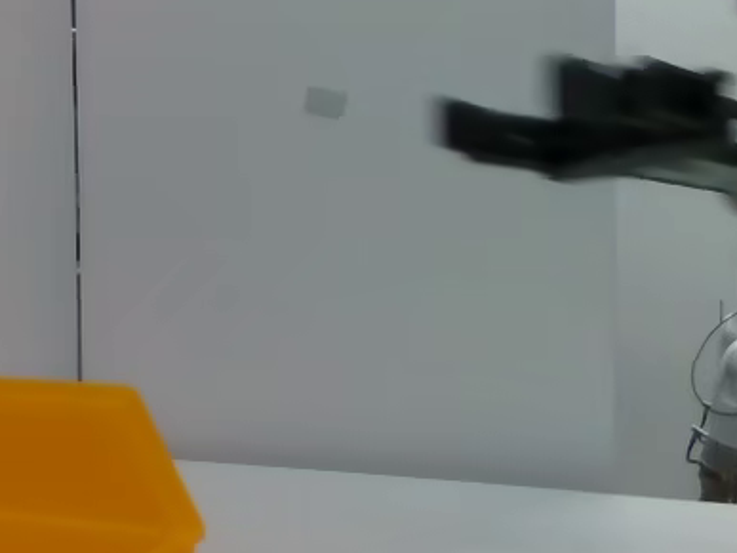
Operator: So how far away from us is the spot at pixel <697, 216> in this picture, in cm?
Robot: 243.3 centimeters.
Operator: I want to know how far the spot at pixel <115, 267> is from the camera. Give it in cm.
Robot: 87.6 centimeters.
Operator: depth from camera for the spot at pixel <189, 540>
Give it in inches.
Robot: 19.7 inches.
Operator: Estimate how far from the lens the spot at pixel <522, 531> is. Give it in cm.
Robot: 70.9 centimeters.
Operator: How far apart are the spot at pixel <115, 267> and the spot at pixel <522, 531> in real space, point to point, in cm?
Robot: 36.5 centimeters.
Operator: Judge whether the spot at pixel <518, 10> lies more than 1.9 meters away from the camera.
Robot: Nope.
